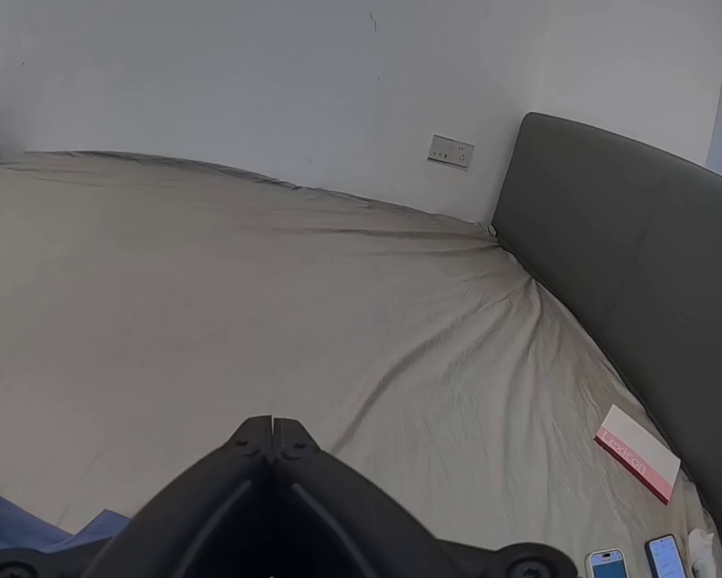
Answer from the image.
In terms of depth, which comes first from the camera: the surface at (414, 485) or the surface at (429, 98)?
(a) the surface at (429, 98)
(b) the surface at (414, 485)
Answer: b
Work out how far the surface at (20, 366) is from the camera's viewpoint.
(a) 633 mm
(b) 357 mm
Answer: b
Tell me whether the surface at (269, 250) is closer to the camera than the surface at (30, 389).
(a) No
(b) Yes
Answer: a
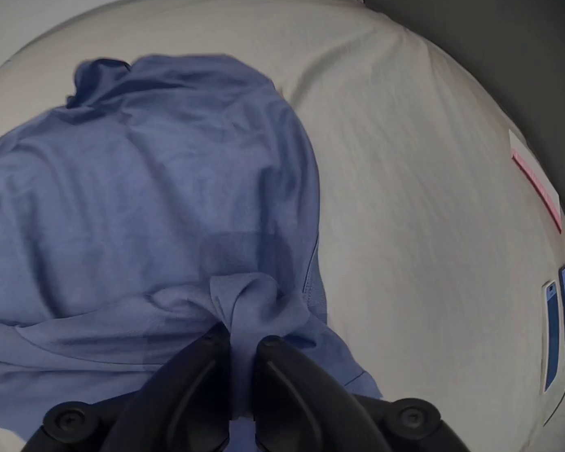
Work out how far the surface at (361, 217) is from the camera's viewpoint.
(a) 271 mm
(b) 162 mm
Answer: b
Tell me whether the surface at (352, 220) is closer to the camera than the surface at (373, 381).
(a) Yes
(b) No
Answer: b
